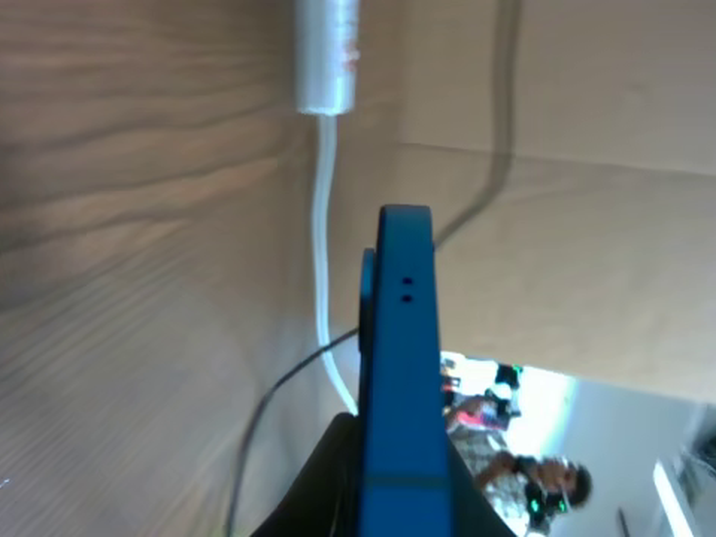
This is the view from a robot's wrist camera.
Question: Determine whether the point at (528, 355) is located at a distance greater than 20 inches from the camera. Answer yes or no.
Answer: Yes.

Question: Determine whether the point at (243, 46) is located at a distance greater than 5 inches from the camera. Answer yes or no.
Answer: Yes.

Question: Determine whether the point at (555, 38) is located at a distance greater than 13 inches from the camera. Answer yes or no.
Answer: Yes.

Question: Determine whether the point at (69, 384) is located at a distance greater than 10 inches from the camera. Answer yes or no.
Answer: No.

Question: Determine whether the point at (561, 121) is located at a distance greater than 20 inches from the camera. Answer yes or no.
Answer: Yes.

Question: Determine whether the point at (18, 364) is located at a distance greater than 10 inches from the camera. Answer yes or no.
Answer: No.

